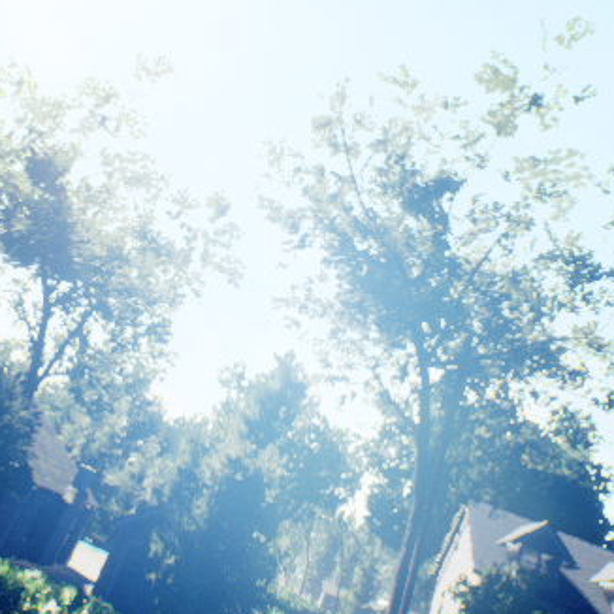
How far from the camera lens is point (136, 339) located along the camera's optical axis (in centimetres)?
2130

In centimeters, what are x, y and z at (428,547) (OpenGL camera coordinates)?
(1462, -2909, -7974)

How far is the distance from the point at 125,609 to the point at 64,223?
17.7 metres

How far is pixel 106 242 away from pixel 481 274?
1362cm

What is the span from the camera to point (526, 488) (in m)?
71.0

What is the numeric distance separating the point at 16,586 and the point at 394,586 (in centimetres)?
1261

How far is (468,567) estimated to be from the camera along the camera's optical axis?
35.8 m

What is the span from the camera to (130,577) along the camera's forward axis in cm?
2791

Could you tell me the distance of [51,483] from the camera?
31.2 meters

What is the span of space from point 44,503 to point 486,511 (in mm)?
25288

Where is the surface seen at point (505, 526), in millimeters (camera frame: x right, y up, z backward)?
(11331, -12403, -37552)

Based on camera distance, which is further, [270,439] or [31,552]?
[270,439]

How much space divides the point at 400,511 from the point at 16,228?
67934 mm

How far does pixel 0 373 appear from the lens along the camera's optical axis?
18.3 m

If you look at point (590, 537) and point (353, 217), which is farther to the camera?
point (590, 537)

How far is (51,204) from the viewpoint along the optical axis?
68.6 ft

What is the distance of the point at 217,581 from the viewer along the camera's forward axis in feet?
51.6

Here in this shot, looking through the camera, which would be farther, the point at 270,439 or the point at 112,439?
the point at 112,439

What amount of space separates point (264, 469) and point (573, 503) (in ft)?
208

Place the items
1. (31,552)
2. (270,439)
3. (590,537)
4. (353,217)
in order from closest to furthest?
1. (353,217)
2. (31,552)
3. (270,439)
4. (590,537)

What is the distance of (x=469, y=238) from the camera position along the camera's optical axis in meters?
22.6

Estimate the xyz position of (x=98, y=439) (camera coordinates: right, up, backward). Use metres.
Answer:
(-25.52, -15.60, -73.42)

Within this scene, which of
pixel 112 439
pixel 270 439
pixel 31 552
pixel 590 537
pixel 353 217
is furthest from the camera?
pixel 112 439
